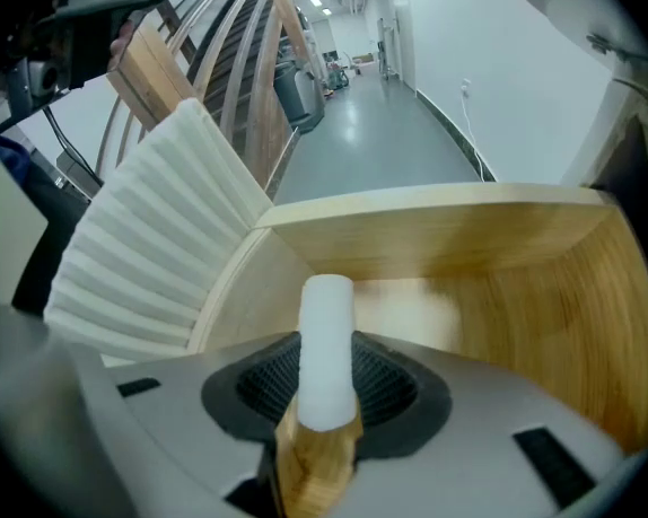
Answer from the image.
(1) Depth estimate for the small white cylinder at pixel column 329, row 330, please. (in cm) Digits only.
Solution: 9.9
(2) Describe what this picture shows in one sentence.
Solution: A gripper holds a white cylinder above or inside a light wooden box-like container with a ribbed white panel beside it, while a hallway with a grey floor and white walls stretches into the background.
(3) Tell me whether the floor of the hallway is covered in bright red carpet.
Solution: No, the hallway floor is smooth and grey.
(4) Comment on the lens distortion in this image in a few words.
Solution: Strong wide-angle, fisheye-like distortion.
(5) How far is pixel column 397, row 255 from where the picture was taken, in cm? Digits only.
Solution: 11.2
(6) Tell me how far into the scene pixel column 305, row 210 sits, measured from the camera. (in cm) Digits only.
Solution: 9.1
